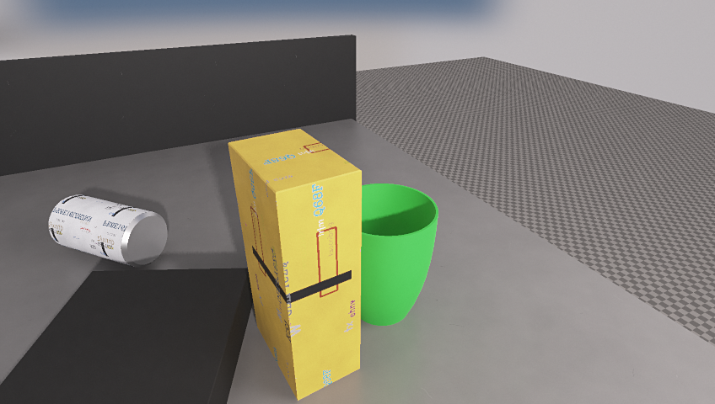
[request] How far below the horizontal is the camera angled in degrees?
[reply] 30°
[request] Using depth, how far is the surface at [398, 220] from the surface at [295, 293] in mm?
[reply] 177 millimetres
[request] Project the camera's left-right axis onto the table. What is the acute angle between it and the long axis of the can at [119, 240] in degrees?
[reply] 21°
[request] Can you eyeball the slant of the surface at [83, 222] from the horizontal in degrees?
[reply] 45°
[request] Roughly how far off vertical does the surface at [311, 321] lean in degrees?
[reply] 0°
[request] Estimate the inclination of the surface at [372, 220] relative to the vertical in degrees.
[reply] 4°
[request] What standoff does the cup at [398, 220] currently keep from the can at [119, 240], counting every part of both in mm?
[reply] 230 millimetres
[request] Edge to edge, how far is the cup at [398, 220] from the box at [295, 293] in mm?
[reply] 13 millimetres
